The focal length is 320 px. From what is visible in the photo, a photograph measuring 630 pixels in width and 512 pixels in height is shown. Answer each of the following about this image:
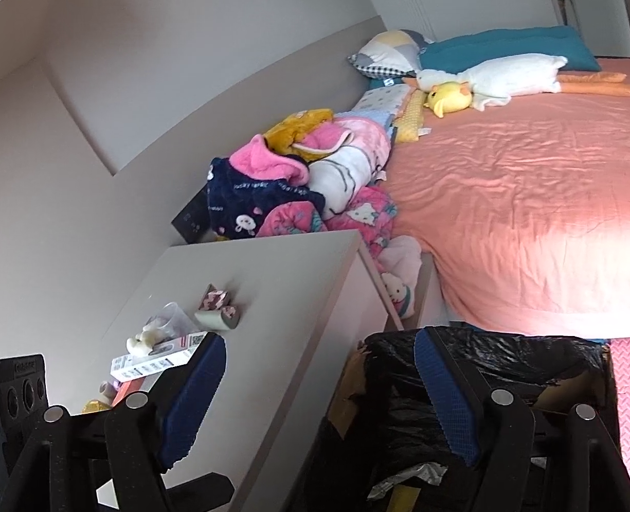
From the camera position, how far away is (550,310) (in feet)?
2.184

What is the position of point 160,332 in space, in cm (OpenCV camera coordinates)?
(-21.3, 10.5, 38.9)

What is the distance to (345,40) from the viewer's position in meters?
1.494

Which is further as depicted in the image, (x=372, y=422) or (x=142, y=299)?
(x=142, y=299)

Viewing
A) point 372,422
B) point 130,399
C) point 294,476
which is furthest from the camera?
point 372,422

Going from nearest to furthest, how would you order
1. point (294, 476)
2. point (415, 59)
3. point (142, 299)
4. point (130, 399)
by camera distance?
point (130, 399) < point (294, 476) < point (142, 299) < point (415, 59)

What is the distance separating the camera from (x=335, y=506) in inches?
12.21

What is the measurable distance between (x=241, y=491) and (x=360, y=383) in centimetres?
21.5

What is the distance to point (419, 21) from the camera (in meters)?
1.963

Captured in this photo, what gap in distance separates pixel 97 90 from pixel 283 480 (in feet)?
2.609

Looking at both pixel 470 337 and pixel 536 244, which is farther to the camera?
pixel 536 244

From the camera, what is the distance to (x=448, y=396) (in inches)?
3.19

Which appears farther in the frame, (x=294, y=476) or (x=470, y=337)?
(x=470, y=337)

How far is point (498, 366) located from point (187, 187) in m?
0.752

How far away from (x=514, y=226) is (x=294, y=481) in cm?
69.6

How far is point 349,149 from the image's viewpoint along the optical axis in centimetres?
85.5

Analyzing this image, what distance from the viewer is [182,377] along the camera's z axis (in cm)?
8.5

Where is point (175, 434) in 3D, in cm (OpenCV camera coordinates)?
(-3.8, 4.8, 6.9)

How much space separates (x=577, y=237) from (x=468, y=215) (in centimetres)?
29.4

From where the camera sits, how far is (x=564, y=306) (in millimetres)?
634

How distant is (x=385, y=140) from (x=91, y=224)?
35.24 inches

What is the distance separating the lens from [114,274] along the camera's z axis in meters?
0.577

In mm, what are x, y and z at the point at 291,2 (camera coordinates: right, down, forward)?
(-114, -1155, 1090)
